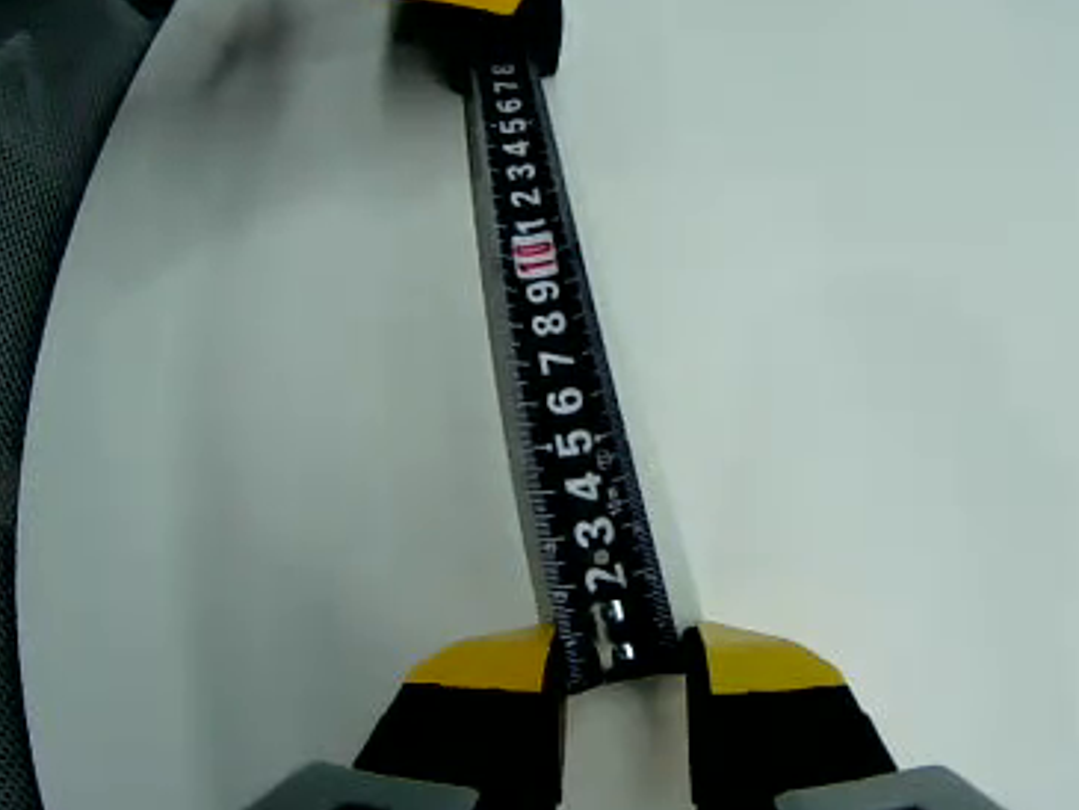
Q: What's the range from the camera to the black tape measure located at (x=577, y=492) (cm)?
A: 12.9
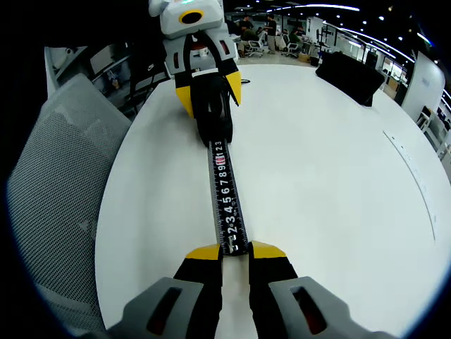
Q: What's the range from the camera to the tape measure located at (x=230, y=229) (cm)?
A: 12.1
